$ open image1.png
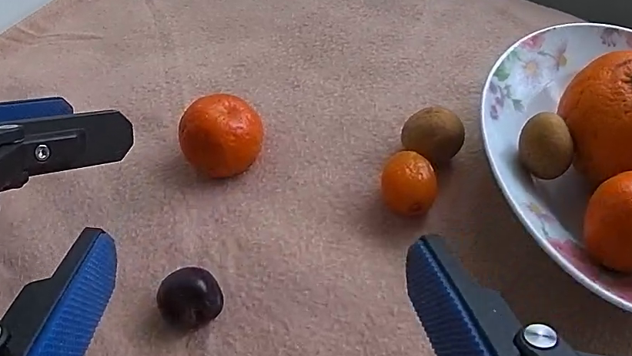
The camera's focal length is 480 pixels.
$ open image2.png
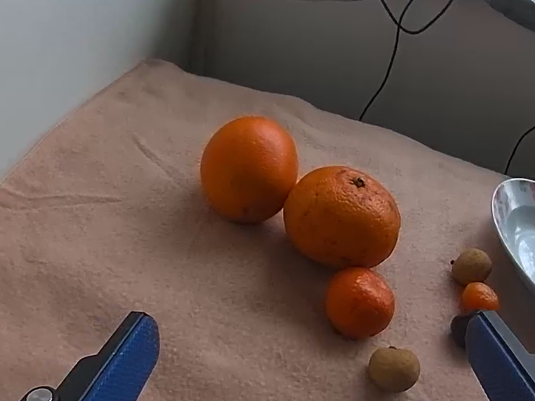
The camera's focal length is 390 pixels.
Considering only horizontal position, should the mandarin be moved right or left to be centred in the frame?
left
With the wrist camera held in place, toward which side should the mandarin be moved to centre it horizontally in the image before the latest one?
right
